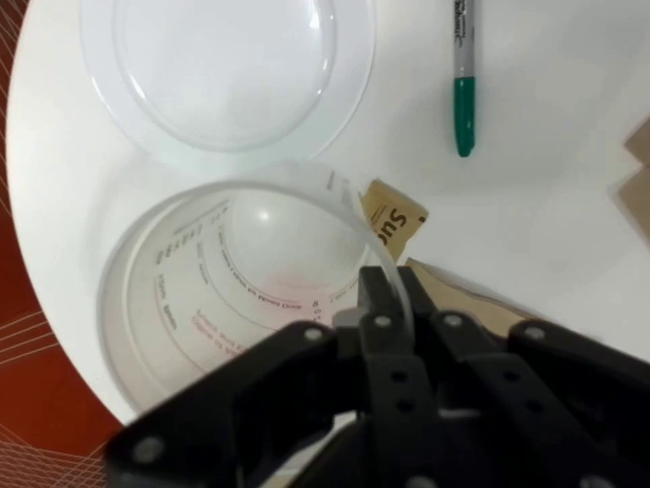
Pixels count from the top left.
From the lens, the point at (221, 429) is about 8.9 cm away.
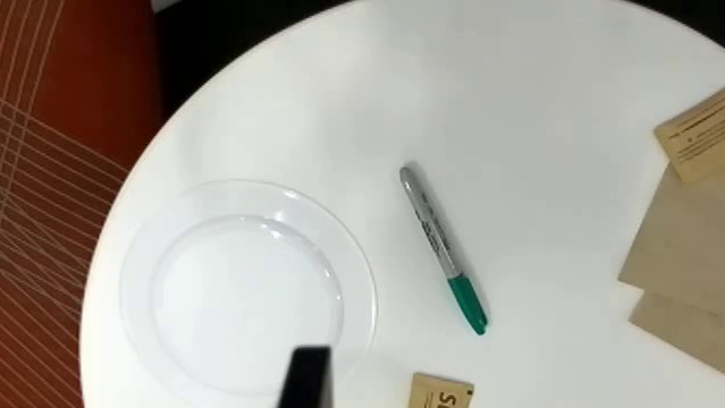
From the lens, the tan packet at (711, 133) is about 56.0 cm away.
